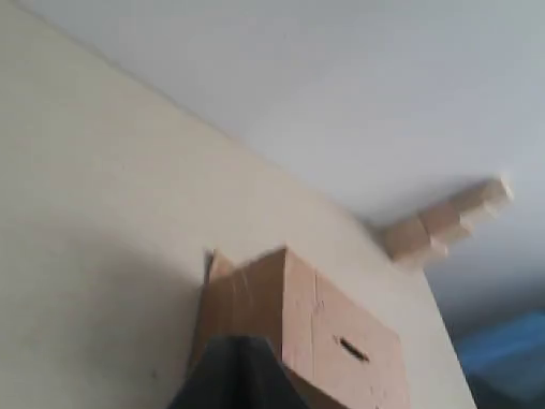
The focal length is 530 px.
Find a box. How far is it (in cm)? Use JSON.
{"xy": [342, 359], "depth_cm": 46.4}
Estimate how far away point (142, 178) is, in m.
0.55
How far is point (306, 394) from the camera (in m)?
0.42
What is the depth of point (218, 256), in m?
0.57
